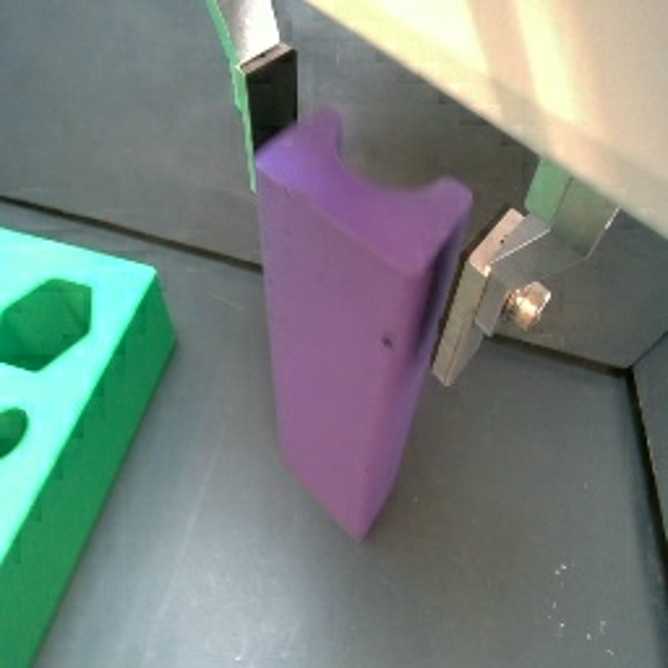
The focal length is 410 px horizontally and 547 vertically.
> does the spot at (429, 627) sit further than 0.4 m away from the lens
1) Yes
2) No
2
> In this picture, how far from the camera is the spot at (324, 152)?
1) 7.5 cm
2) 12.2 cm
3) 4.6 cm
2
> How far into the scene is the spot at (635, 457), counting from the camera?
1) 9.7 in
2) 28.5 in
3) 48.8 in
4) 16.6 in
1
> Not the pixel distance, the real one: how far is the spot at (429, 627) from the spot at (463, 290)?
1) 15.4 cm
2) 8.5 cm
1
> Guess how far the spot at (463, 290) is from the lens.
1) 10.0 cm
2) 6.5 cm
1
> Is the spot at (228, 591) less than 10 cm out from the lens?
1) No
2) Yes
1
